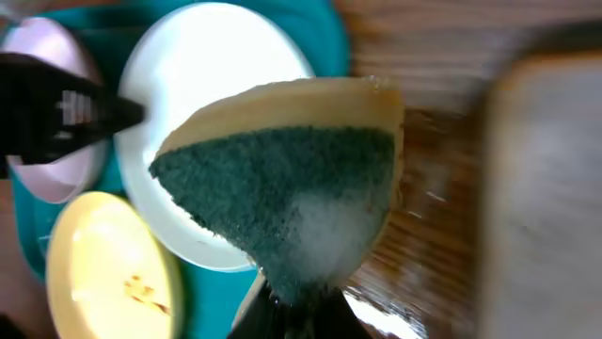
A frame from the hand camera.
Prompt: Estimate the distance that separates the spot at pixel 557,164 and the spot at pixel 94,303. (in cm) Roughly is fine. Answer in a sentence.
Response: They're about 41cm apart.

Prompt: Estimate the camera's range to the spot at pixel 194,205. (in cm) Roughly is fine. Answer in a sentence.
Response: The depth is 7cm.

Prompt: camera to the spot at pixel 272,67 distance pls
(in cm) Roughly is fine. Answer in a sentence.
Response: The spot at pixel 272,67 sits about 20cm away.

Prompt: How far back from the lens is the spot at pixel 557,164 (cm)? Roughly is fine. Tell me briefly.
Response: Roughly 14cm.

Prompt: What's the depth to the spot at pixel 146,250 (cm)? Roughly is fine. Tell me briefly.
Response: Depth: 28cm.

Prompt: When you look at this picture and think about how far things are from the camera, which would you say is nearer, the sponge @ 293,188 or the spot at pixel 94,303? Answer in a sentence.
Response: The sponge @ 293,188 is closer to the camera.

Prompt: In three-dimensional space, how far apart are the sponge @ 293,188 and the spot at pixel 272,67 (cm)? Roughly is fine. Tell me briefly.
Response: Somewhere around 15cm.

